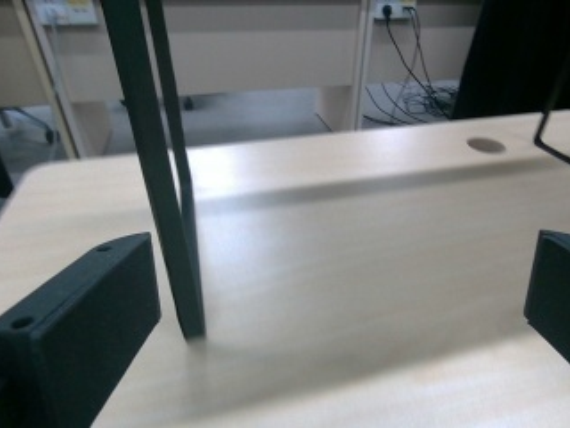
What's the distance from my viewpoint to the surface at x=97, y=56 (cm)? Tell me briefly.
The distance from the camera to the surface at x=97, y=56 is 140.8cm.
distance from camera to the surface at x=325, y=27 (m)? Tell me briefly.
In camera coordinates, the surface at x=325, y=27 has a depth of 1.518m.
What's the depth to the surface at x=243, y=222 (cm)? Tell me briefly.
The depth of the surface at x=243, y=222 is 39.3cm.
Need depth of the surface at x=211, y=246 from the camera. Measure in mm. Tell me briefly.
In this image, the depth of the surface at x=211, y=246 is roughly 363mm.
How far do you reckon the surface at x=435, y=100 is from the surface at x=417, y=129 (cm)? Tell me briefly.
The straight-line distance between the surface at x=435, y=100 and the surface at x=417, y=129 is 195.5cm.
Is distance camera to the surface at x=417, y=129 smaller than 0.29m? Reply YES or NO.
NO.
